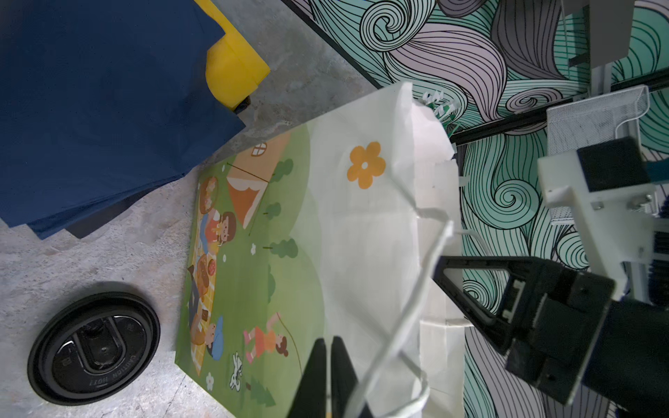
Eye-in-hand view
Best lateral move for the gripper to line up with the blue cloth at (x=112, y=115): left.
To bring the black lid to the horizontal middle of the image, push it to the right.
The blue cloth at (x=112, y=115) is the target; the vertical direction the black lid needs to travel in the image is up.
